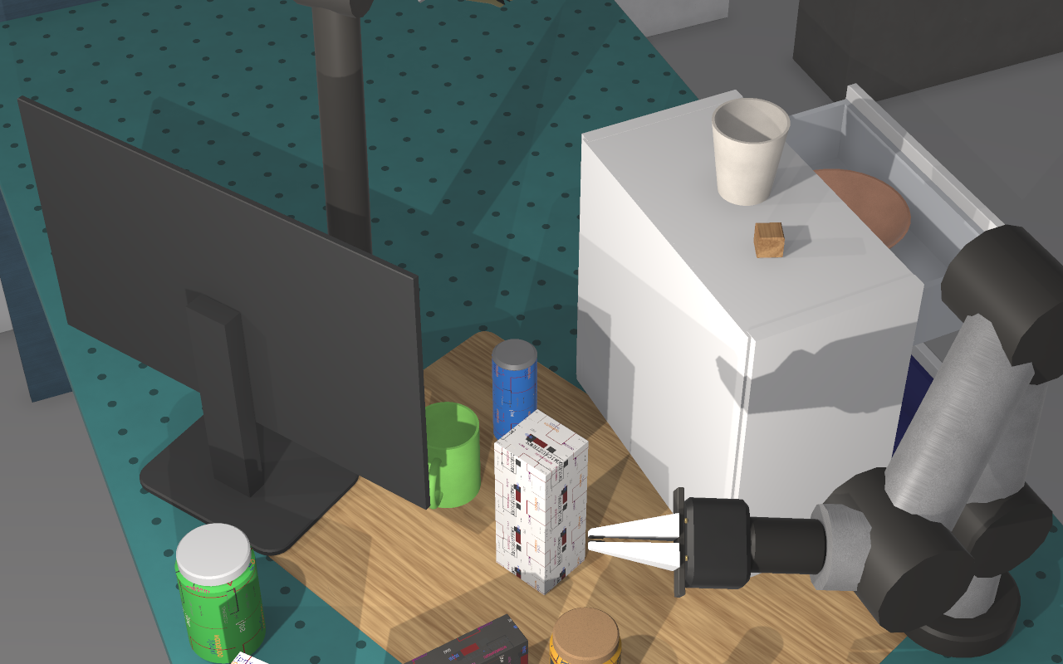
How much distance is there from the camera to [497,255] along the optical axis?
2505 millimetres

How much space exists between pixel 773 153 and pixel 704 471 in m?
0.357

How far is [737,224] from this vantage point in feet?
6.450

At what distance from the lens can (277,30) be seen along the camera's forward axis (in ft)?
9.534

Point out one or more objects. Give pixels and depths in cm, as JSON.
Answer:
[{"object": "monitor", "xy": [237, 333], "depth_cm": 201.1}, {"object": "cup", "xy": [748, 148], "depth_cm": 192.5}]

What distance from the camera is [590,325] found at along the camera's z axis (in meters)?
2.229

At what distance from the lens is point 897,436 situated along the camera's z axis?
7.304ft

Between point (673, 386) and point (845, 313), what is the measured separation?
25.4cm

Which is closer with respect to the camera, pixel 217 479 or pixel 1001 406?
pixel 1001 406

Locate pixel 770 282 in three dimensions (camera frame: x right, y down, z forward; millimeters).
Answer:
(243, -50, 1897)

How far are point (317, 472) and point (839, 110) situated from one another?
2.449 ft

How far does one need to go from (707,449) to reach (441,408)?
1.092 ft

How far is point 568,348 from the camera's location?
2370 millimetres

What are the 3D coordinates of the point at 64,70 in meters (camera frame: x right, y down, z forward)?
(-0.707, -0.395, 2.824)

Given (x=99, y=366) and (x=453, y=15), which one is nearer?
(x=99, y=366)

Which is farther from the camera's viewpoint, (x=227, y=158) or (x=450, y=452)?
(x=227, y=158)

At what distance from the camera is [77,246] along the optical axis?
2.117 meters

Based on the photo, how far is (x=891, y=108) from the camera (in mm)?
4119
